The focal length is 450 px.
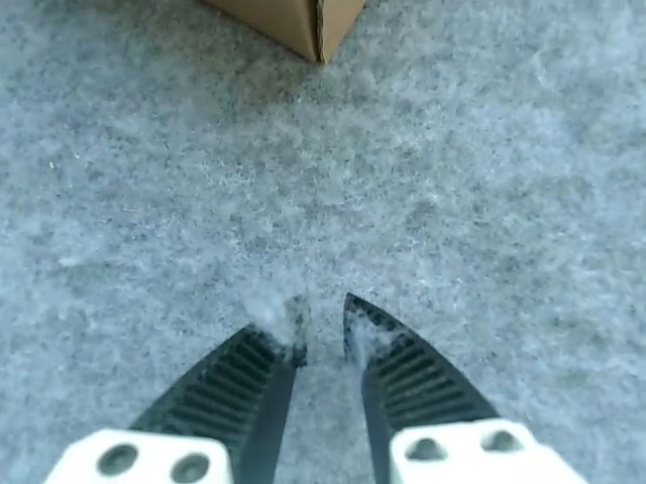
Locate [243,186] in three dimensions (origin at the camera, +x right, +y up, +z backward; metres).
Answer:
(-0.023, 0.017, -0.136)

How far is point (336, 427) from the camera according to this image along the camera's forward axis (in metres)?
0.128

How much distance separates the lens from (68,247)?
0.139 m

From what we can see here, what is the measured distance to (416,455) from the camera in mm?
75

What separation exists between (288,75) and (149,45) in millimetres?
44

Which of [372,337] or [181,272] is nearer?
[372,337]

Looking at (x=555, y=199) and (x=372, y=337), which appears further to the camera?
(x=555, y=199)

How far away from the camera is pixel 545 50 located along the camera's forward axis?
131mm

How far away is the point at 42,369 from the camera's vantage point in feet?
0.449

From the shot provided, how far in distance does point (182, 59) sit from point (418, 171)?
0.079m

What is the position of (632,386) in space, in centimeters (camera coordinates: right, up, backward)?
(8.4, -3.9, -12.3)

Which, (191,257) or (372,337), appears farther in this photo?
(191,257)

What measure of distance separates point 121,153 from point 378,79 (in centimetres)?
8.0

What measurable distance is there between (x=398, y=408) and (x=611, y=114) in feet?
0.341

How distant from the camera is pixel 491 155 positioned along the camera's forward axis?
0.131 meters

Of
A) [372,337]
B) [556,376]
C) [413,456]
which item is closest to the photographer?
[413,456]

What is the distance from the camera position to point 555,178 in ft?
0.422

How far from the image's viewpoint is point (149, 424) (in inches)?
3.26

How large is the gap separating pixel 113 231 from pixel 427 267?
3.69 inches

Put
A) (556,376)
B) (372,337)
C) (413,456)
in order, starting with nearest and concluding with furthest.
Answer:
(413,456), (372,337), (556,376)

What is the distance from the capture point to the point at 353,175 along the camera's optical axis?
0.437ft

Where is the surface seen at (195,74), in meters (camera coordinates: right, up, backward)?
(-0.039, 0.051, -0.139)
